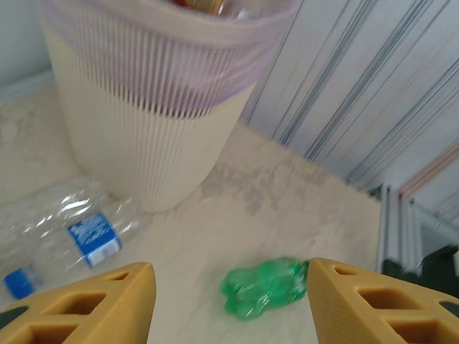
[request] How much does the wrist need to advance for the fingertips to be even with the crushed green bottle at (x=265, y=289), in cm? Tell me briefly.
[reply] Around 17.3 centimetres forward.
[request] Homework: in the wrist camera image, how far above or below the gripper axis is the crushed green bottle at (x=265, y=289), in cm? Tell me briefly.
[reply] Looks like 20.8 centimetres down.
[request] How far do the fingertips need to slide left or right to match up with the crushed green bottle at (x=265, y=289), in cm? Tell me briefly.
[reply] Just about 4.5 centimetres right.
